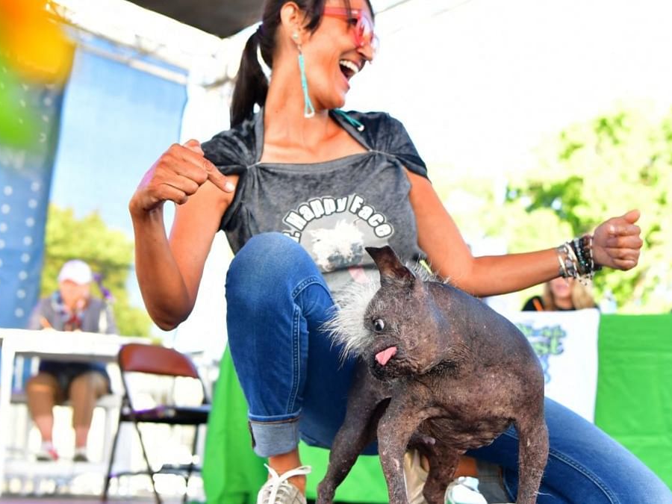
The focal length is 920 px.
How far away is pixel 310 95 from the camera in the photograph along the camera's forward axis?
1.93m

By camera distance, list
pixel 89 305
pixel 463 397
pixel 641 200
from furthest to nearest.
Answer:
1. pixel 641 200
2. pixel 89 305
3. pixel 463 397

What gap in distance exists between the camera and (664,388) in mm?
4423

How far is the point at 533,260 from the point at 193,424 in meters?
4.86

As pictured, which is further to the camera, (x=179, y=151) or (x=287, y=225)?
(x=287, y=225)

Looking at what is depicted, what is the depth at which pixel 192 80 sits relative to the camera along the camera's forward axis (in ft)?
26.2

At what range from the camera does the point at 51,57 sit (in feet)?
24.5

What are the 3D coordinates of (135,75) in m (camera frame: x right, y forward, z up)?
(-1.72, 7.87, 1.51)

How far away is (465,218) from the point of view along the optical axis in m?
23.5

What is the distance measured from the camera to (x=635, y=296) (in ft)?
68.3

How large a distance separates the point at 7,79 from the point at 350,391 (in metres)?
6.52

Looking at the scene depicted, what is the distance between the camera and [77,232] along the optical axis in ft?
26.3

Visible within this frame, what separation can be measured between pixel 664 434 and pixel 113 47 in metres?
5.32

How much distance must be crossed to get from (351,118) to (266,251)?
2.01 feet

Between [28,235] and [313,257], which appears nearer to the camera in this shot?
[313,257]

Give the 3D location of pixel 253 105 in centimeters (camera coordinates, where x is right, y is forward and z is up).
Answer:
(-20, 217, 35)

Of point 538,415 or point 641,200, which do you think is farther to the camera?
point 641,200

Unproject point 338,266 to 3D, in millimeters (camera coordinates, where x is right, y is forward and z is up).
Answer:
(5, 1814, -28)

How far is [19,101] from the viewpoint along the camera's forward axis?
24.1ft

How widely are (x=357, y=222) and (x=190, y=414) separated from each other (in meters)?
4.66

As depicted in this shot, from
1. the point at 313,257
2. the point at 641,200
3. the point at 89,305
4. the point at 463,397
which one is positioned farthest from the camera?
the point at 641,200

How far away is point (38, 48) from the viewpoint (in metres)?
7.30

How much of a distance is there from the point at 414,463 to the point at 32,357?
5754mm
